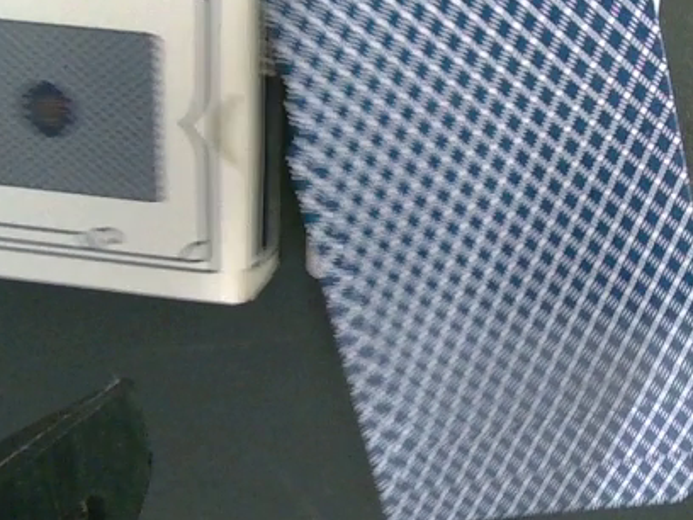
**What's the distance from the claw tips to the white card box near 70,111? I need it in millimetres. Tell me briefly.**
roughly 81 mm

